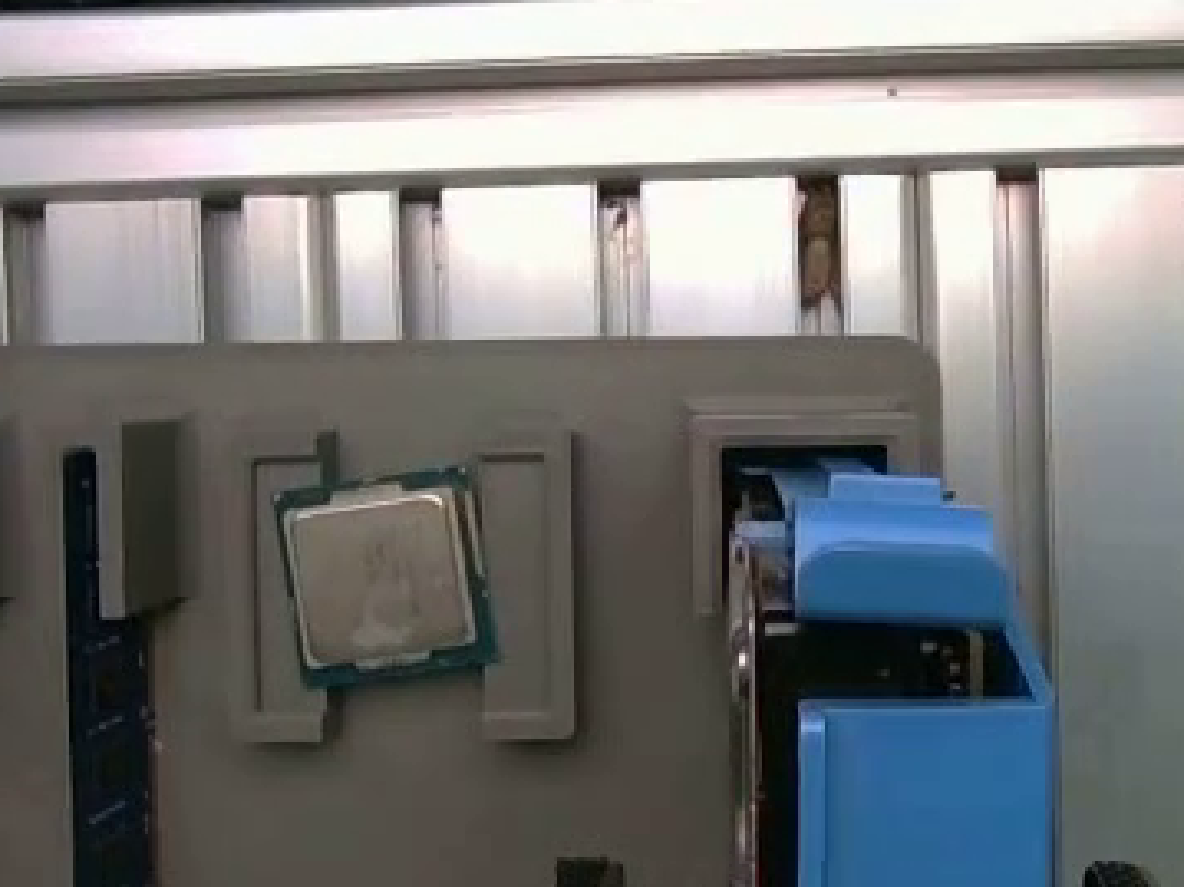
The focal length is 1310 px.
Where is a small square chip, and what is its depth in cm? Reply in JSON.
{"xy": [380, 552], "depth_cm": 24.2}
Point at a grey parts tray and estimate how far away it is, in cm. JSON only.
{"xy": [361, 839], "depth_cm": 25.6}
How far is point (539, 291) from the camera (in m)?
0.262
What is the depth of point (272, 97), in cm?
26.3
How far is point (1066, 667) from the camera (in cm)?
26.5
